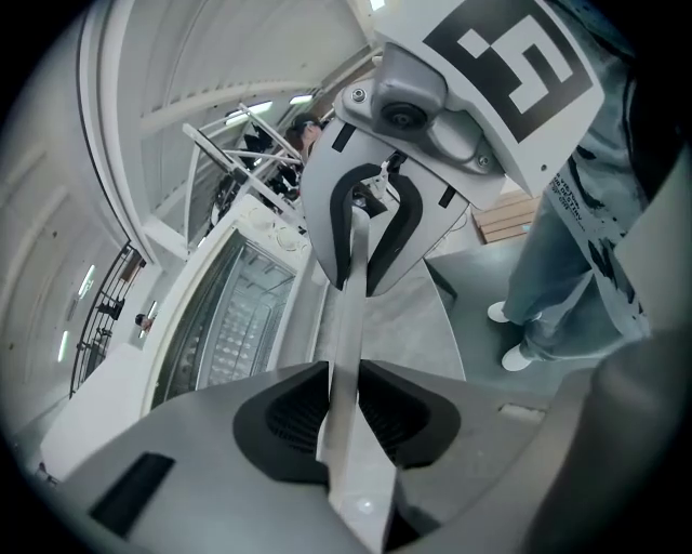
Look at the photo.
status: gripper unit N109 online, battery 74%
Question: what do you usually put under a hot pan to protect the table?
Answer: A trivet

Question: Please tell me whether the spot at (454, 236) or the toaster oven near (233, 326) is farther from the camera. Tell me briefly.
Answer: That would be the spot at (454, 236).

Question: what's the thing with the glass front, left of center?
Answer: It looks like a white toaster oven with a wire rack inside.

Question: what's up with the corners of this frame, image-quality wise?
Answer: Dark fisheye vignetting

Question: From where this photo was taken, how far away is the flat pale bar near (348, 326)? Tell me briefly.
Answer: It's about 9.8 centimetres away.

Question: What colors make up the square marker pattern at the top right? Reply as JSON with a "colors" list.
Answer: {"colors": ["black", "white"]}

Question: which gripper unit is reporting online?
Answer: N109

Question: How far away from the viewer does the spot at (358, 248) sit? Tell me briefly.
Answer: Roughly 12.6 centimetres from the viewpoint.

